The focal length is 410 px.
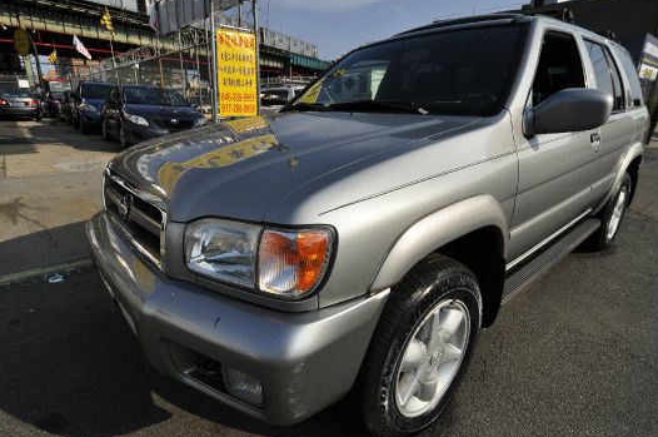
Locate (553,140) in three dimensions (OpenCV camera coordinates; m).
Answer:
(1.21, -0.42, 2.27)

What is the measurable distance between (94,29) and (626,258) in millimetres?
42067

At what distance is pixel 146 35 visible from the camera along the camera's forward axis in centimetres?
3800

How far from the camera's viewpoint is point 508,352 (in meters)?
2.41

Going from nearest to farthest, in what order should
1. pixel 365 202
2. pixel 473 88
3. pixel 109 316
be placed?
1. pixel 365 202
2. pixel 473 88
3. pixel 109 316

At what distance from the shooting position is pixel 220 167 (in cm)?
154

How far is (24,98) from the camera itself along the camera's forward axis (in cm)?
1780

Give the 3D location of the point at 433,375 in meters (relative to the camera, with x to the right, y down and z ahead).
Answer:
(0.45, 0.68, 1.80)

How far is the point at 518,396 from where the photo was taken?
2056 millimetres

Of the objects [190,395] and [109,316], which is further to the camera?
[109,316]

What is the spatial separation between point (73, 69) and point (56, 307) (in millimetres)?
35150

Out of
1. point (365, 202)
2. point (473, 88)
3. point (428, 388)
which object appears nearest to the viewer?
point (365, 202)

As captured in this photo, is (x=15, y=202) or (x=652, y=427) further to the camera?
(x=15, y=202)

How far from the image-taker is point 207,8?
9.07 meters

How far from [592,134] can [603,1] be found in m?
55.9

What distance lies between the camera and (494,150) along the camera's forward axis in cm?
185

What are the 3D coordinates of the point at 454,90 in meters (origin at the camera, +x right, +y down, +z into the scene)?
(0.67, -0.69, 2.22)

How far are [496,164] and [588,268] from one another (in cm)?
240

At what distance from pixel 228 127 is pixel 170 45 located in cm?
3882

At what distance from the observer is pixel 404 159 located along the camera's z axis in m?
1.50

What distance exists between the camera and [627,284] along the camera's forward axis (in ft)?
10.9

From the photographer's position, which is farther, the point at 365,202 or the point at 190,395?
the point at 190,395

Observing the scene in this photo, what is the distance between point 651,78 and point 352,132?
2856 centimetres
